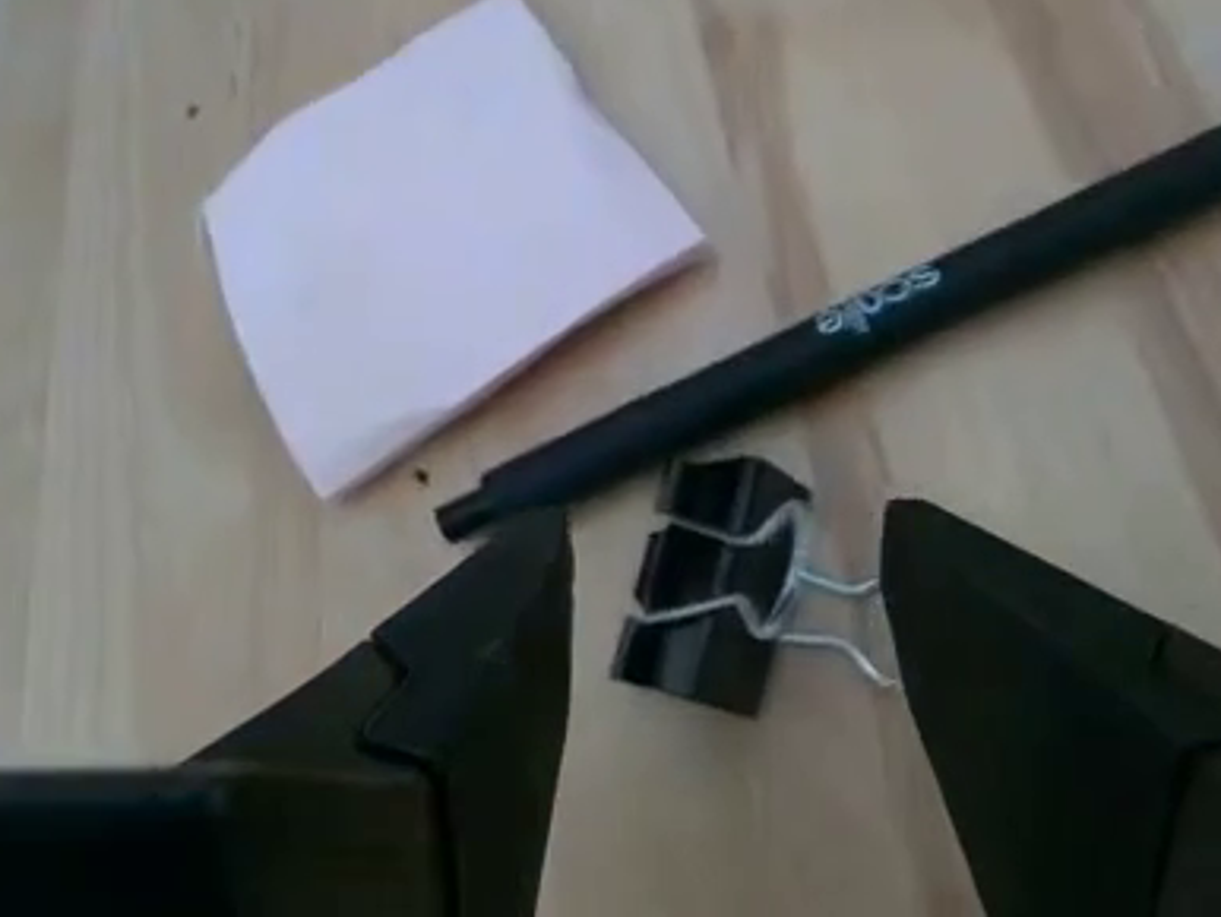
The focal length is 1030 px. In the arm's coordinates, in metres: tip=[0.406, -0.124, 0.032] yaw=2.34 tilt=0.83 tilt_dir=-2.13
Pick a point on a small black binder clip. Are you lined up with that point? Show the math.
Small black binder clip: at (700, 615)
Spot straight below the gripper: (759, 594)
Error right in the picture: about -0.008 m
Error up in the picture: about -0.004 m
Picture right, in the arm's axes = (cos(yaw), sin(yaw)) = (cos(2.34), sin(2.34)) = (-0.696, 0.718)
Picture up, in the arm's axes = (-sin(yaw), cos(yaw)) = (-0.718, -0.696)
Move = error right * picture right + error up * picture up = -0.008 * (-0.696, 0.718) + (-0.004) * (-0.718, -0.696) = (0.008, -0.003) m
Target = tip + move = (0.406, -0.124) + (0.008, -0.003) = (0.414, -0.127) m
Distance to move = sqrt(0.008^2 + (-0.003)^2) = 0.009 m
Lined up (within 0.02 m)? 0.009 < 0.02, so yes
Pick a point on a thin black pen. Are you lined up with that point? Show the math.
Thin black pen: at (918, 298)
Spot straight below the gripper: (759, 594)
Error right in the picture: about 0.026 m
Error up in the picture: about 0.039 m
Picture right, in the arm's axes = (cos(yaw), sin(yaw)) = (cos(2.34), sin(2.34)) = (-0.696, 0.718)
Picture up, in the arm's axes = (-sin(yaw), cos(yaw)) = (-0.718, -0.696)
Move = error right * picture right + error up * picture up = 0.026 * (-0.696, 0.718) + 0.039 * (-0.718, -0.696) = (-0.046, -0.008) m
Target = tip + move = (0.406, -0.124) + (-0.046, -0.008) = (0.360, -0.132) m
Distance to move = sqrt((-0.046)^2 + (-0.008)^2) = 0.047 m
Lined up (within 0.02 m)? 0.047 >= 0.02, so no
